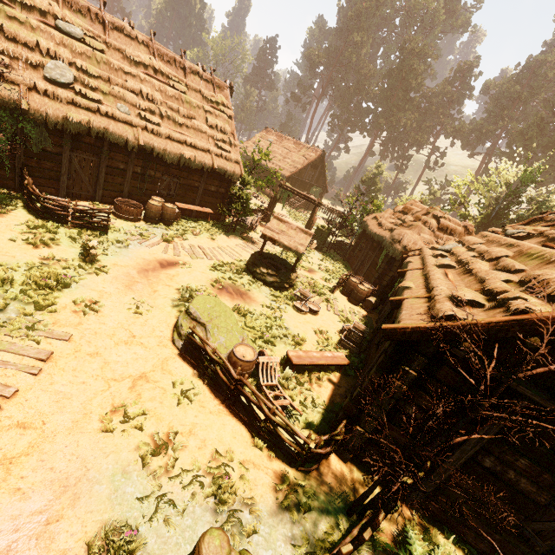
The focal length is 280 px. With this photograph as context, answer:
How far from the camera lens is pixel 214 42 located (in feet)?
224

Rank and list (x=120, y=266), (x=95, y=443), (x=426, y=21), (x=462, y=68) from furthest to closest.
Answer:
1. (x=426, y=21)
2. (x=462, y=68)
3. (x=120, y=266)
4. (x=95, y=443)

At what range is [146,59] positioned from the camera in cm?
1398

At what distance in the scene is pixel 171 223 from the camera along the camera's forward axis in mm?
14594

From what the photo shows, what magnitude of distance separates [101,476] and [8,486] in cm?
123

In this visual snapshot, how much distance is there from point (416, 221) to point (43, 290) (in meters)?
18.6

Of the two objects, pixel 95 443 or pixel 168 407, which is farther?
pixel 168 407

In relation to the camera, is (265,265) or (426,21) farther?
(426,21)

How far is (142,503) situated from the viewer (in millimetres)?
4422

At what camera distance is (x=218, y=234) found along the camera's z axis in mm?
16094

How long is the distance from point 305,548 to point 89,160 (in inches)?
613

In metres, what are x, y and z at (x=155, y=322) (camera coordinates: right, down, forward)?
(-3.58, 1.31, 8.15)

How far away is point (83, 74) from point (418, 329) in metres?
16.0

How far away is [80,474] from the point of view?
4582 mm

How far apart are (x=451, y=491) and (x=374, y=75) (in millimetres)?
67172

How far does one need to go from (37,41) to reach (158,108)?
465cm

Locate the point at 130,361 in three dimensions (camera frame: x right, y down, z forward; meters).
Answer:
(-3.62, 2.06, 6.83)

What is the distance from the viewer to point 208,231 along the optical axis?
15.6 m

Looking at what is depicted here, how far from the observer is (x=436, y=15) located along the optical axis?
177 ft

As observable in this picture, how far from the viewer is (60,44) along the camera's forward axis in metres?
11.3

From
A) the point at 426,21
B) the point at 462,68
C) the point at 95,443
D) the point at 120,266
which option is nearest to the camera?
the point at 95,443

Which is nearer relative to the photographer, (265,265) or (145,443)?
(145,443)

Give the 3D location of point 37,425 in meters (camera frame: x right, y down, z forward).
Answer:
(-4.30, 2.65, 4.97)
